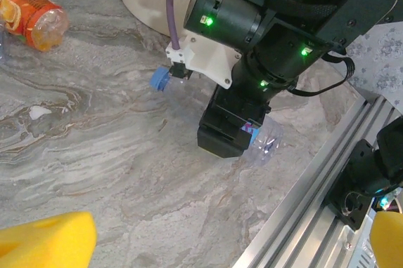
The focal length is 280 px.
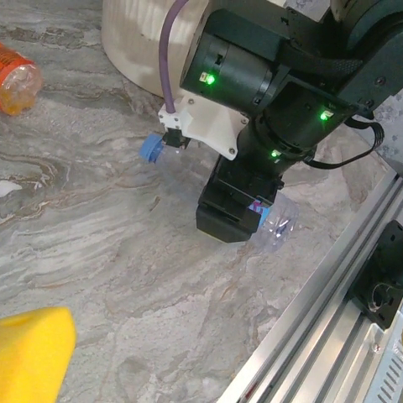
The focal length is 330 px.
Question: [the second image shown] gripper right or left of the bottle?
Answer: Right

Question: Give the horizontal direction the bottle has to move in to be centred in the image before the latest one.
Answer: Right

